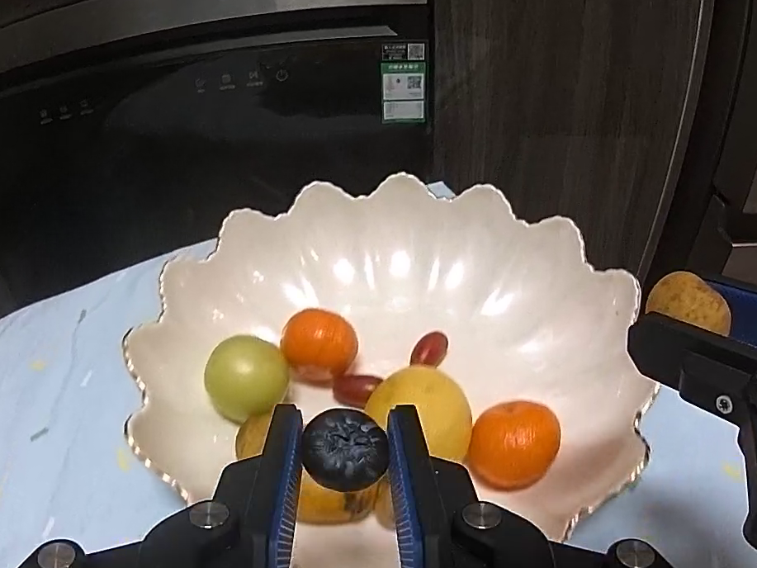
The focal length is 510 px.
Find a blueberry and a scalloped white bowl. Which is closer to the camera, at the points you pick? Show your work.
Blueberry: pixel (343, 447), depth ≈ 11.2 cm
Scalloped white bowl: pixel (536, 324), depth ≈ 31.1 cm
Comparison: 11.2 < 31.1
Answer: blueberry
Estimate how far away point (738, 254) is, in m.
0.463
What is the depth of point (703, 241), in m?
0.510
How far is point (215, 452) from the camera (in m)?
0.248
